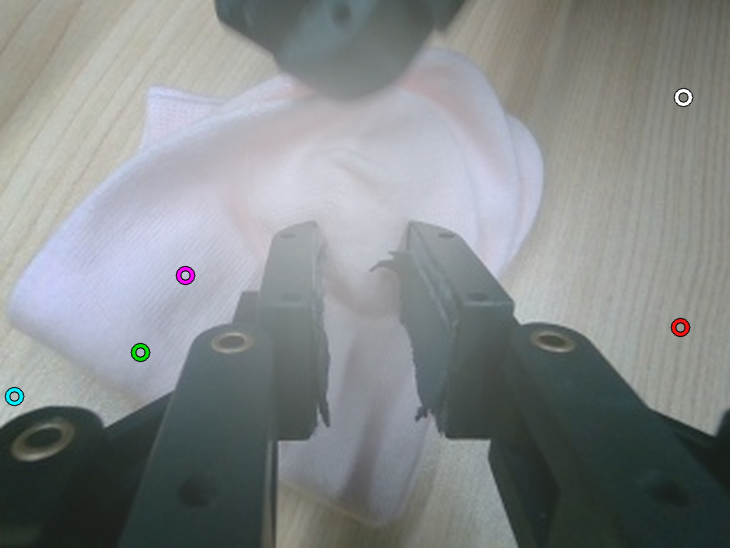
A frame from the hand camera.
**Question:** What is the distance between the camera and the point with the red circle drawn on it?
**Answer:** The distance from the camera to the point with the red circle drawn on it is 122 millimetres.

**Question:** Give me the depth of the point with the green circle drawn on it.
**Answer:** In camera coordinates, the point with the green circle drawn on it has a depth of 92 millimetres.

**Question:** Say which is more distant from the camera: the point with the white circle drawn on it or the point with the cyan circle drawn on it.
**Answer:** Of the point with the white circle drawn on it and the point with the cyan circle drawn on it, the one with the larger depth is the point with the white circle drawn on it.

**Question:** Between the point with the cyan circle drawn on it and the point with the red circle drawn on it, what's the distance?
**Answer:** The direct distance between the point with the cyan circle drawn on it and the point with the red circle drawn on it works out to 153 millimetres.

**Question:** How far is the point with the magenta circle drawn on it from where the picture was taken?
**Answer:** The range from the camera to the point with the magenta circle drawn on it is 94 millimetres.

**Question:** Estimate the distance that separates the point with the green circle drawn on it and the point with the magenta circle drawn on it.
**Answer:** The 3D distance between the point with the green circle drawn on it and the point with the magenta circle drawn on it comes to 17 millimetres.

